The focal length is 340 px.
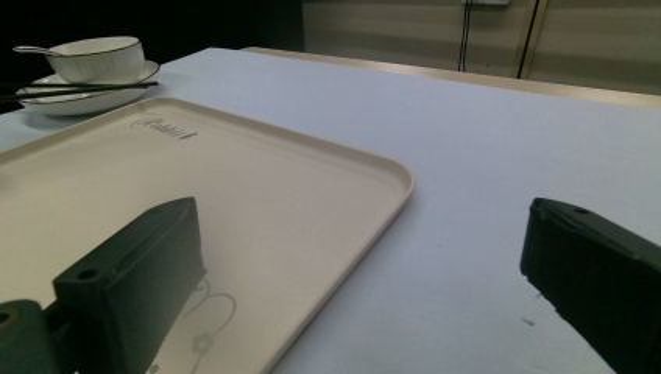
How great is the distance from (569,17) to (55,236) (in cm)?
161.1

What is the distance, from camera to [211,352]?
0.16 m

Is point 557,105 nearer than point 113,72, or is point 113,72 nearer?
point 557,105

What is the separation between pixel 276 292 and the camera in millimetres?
190

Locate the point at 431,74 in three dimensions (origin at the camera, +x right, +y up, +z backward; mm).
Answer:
(178, 199, -597)

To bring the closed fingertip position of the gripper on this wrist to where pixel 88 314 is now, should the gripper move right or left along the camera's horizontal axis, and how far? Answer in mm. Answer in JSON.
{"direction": "left", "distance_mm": 48}

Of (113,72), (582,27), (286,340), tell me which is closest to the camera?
(286,340)

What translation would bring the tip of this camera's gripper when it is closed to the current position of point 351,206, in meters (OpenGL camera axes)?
(0.007, -0.008, -0.133)

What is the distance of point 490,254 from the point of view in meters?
0.20

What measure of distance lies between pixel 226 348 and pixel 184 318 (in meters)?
0.03

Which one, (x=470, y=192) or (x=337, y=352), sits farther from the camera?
(x=470, y=192)

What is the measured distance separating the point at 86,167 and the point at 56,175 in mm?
24

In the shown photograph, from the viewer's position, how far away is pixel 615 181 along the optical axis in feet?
0.82

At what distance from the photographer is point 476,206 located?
24.0 cm

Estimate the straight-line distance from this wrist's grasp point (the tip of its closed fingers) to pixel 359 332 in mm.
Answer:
88

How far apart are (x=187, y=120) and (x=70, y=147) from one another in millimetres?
121

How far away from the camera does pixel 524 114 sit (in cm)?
35.3

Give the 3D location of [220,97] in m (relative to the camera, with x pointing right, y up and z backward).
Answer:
(-0.146, 0.119, -0.451)

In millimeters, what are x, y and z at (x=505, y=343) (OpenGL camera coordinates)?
(83, -74, -158)

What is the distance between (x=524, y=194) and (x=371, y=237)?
0.412ft

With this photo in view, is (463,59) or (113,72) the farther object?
(463,59)

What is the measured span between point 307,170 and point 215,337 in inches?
6.01

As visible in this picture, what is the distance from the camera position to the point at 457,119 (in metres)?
0.35

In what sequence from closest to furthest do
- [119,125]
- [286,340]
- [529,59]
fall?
[286,340], [119,125], [529,59]

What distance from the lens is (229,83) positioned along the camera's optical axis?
1.623 ft

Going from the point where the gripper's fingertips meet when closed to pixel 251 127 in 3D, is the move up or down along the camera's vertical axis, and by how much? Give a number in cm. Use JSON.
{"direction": "up", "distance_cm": 6.9}

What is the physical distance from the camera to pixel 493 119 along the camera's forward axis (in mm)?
348
